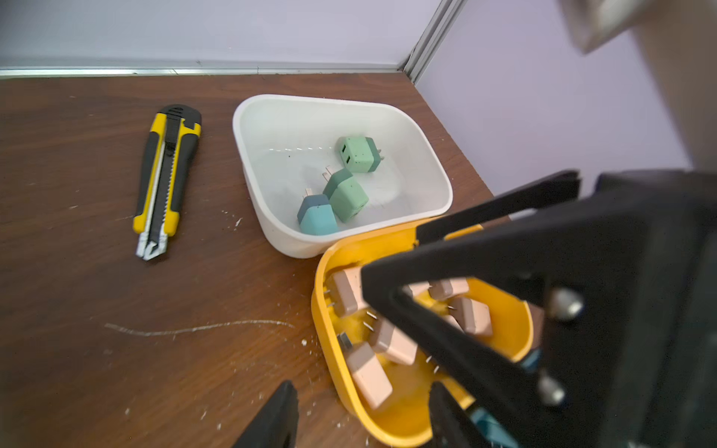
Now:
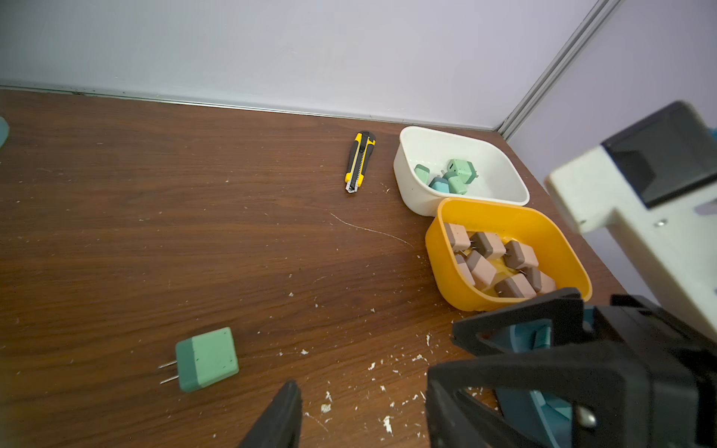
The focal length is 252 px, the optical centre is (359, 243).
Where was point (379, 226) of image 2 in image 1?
[225, 310]
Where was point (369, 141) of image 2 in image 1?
[184, 129]
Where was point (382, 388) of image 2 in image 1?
out of view
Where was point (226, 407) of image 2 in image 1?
out of view
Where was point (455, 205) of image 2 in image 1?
[350, 245]
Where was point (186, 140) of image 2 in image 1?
out of view
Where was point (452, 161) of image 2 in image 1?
[343, 142]
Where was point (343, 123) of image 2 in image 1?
[127, 88]
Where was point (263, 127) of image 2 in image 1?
out of view
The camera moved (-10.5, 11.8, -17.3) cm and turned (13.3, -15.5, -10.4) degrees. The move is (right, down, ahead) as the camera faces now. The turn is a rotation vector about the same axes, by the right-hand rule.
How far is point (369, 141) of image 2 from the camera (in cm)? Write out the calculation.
Same point in image 1: (184, 129)
Lens distortion: small
With the camera's turn undone = (184, 129) rotated by (-13.3, 15.5, 10.4) degrees = (293, 185)
Shift in x = 293 - 369 = -76 px
Pixels from centre = 293 - 359 = -66 px
Depth = (focal length * move right - pixels from centre * move ahead) / shift = (252 * (-10.5) - (-66) * (-17.3)) / (-76) = (-2646 - 1141.8) / (-76) = -3787.8 / (-76) = 49.8 cm
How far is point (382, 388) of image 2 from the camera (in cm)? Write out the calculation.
Same point in image 1: out of view, so can't triangulate
Estimated depth: about 28.5 cm
